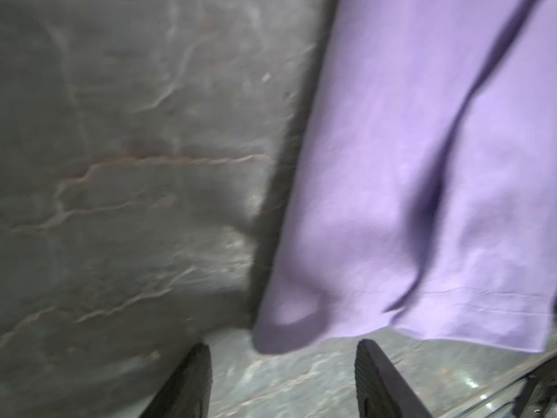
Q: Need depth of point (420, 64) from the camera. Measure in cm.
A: 8.2
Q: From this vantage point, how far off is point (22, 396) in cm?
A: 7.5
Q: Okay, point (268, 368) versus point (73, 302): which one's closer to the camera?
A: point (73, 302)
